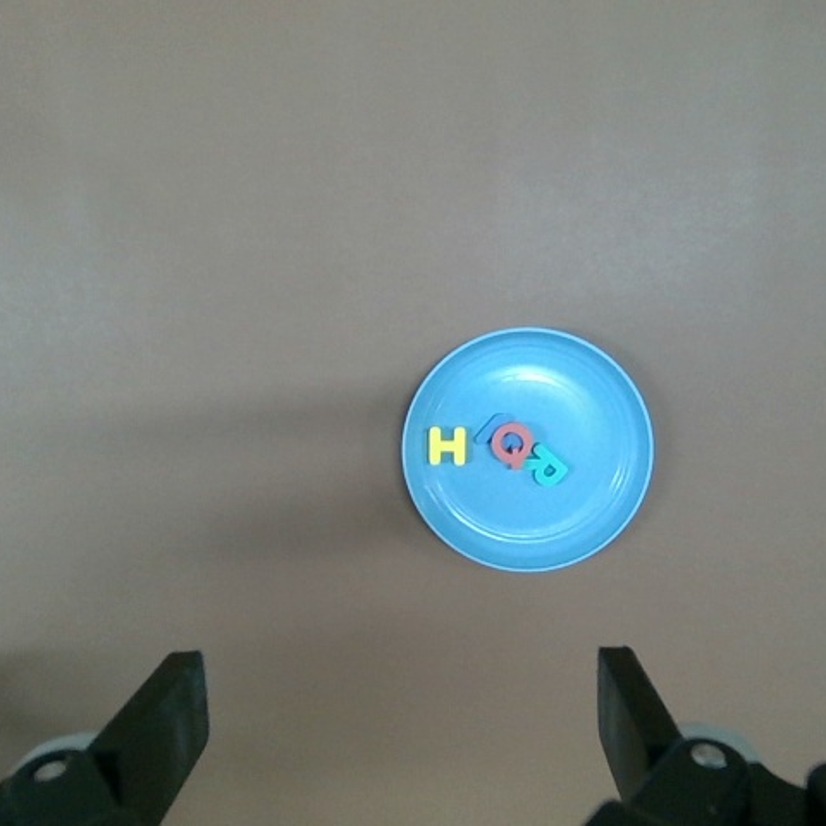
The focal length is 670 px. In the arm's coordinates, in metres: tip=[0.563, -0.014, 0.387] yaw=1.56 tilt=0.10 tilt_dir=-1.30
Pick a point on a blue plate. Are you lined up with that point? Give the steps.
Blue plate: pixel (525, 434)
Where the gripper would land: (476, 420)
Offset right in the image: about 0.040 m
Offset up in the image: about -0.010 m
Image right, in the arm's axes = (cos(yaw), sin(yaw)) = (cos(1.56), sin(1.56)) = (0.011, 1.000)
Image up, in the arm's axes = (-sin(yaw), cos(yaw)) = (-1.000, 0.011)
Move = offset right * image right + offset up * image up = 0.040 * (0.011, 1.000) + (-0.010) * (-1.000, 0.011) = (0.010, 0.040) m
New position = tip + move = (0.563, -0.014) + (0.010, 0.040) = (0.573, 0.026) m
Length of the move = sqrt(0.010^2 + 0.040^2) = 0.041 m
Lined up (within 0.02 m)? 0.041 >= 0.02, so no
